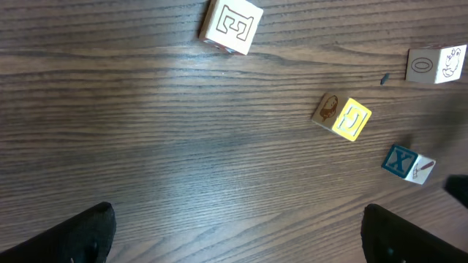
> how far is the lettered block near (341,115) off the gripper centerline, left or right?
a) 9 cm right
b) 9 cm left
a)
